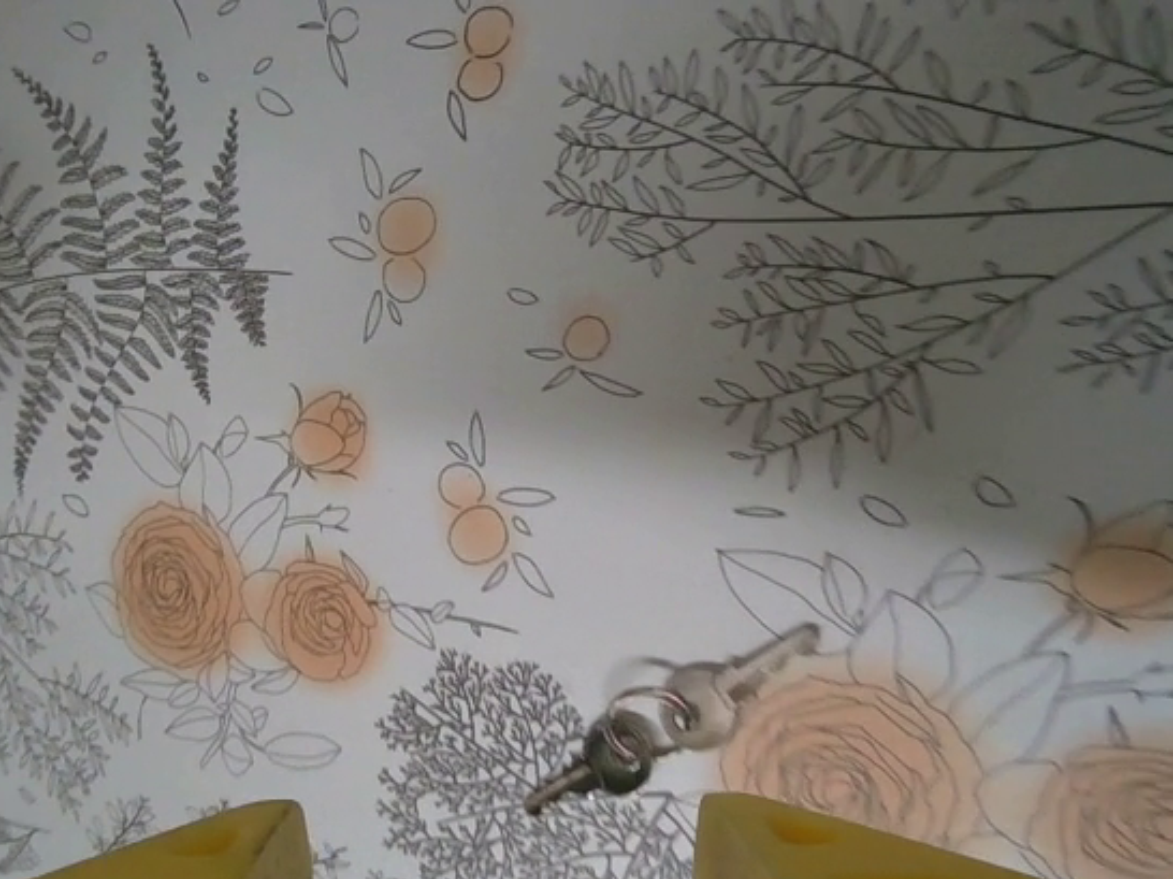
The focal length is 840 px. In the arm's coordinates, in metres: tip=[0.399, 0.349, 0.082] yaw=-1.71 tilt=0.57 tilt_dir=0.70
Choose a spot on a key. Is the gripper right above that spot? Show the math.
Key: pixel (669, 721)
Where the gripper would land: (650, 688)
Offset right in the picture ≈ 0.004 m
Offset up in the picture ≈ -0.006 m
Picture right, in the arm's axes = (cos(yaw), sin(yaw)) = (cos(-1.71), sin(-1.71)) = (-0.139, -0.990)
Picture up, in the arm's axes = (-sin(yaw), cos(yaw)) = (0.990, -0.139)
Move = offset right · picture right + offset up · picture up = 0.004 · (-0.139, -0.990) + (-0.006) · (0.990, -0.139) = (-0.006, -0.003) m
New position = tip + move = (0.399, 0.349) + (-0.006, -0.003) = (0.393, 0.346) m
Length of the move = √((-0.006)² + (-0.003)²) = 0.007 m
Lined up (within 0.02 m)? 0.007 < 0.02, so yes
